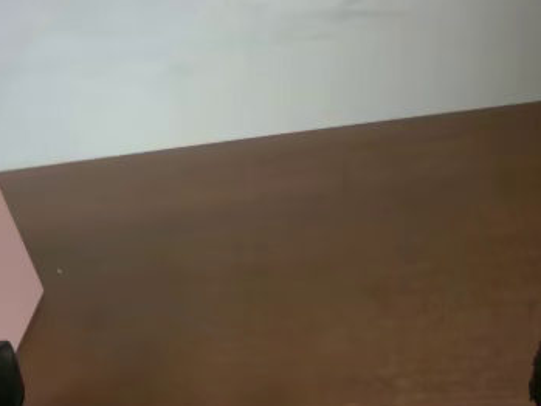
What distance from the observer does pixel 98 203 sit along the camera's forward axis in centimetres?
52.9

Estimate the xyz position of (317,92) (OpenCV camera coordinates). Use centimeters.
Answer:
(5.7, -13.6, 61.0)

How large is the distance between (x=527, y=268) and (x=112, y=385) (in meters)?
0.300

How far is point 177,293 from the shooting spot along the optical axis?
0.393m

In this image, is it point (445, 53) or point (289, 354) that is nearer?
point (289, 354)

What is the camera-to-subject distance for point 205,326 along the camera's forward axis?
358mm

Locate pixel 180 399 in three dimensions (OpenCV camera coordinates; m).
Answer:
(-0.055, 0.119, 0.309)

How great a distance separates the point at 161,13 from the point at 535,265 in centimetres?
44.7

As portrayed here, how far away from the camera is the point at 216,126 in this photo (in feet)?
2.054

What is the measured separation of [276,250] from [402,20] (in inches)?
12.77

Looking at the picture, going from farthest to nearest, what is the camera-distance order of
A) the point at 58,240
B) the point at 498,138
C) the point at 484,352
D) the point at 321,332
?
the point at 498,138
the point at 58,240
the point at 321,332
the point at 484,352

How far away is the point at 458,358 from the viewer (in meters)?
0.310

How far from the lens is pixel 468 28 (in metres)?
0.580

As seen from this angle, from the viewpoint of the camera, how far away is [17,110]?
0.601 meters

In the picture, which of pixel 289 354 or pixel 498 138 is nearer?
pixel 289 354

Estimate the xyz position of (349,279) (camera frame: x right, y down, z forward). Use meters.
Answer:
(0.059, 0.057, 0.382)

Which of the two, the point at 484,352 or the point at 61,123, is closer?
the point at 484,352

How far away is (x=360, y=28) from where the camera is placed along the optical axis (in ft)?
1.883

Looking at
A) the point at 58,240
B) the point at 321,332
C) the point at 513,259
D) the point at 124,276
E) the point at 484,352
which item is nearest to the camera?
the point at 484,352

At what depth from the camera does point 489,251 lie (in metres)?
0.392

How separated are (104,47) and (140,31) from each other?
46 millimetres

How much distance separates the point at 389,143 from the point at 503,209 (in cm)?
16.8

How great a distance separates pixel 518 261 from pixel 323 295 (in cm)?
14.8
